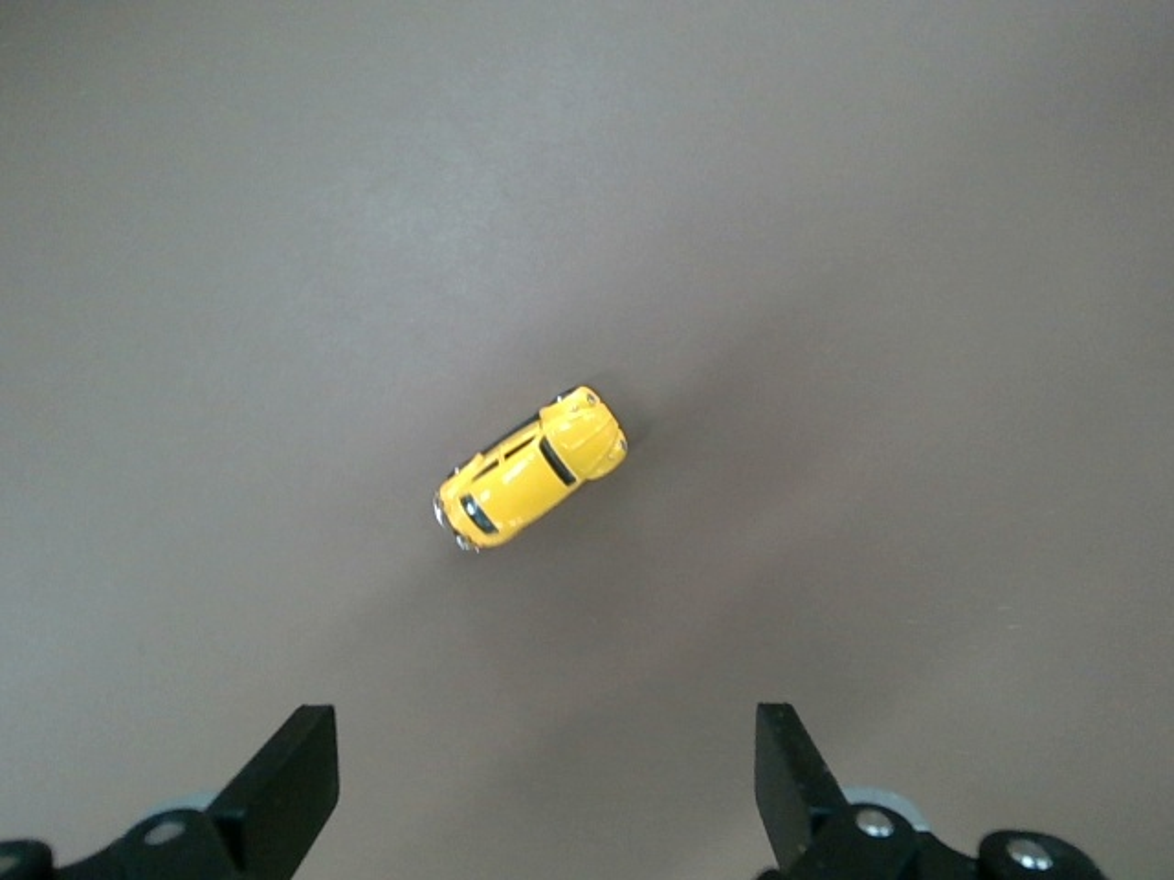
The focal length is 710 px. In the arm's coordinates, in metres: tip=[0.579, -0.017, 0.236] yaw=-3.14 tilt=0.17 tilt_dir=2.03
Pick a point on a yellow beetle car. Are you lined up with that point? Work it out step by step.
Yellow beetle car: pixel (534, 468)
Going straight down, the gripper lands at: (540, 468)
Offset right in the picture ≈ -0.003 m
Offset up in the picture ≈ 0.001 m
Picture right, in the arm's axes = (cos(yaw), sin(yaw)) = (cos(-3.14), sin(-3.14)) = (-1.000, -0.002)
Picture up, in the arm's axes = (-sin(yaw), cos(yaw)) = (0.002, -1.000)
Move = offset right * picture right + offset up * picture up = -0.003 * (-1.000, -0.002) + 0.001 * (0.002, -1.000) = (0.003, -0.001) m
New position = tip + move = (0.579, -0.017) + (0.003, -0.001) = (0.582, -0.018) m
Distance to move = sqrt(0.003^2 + (-0.001)^2) = 0.003 m
Lined up (within 0.02 m)? 0.003 < 0.02, so yes
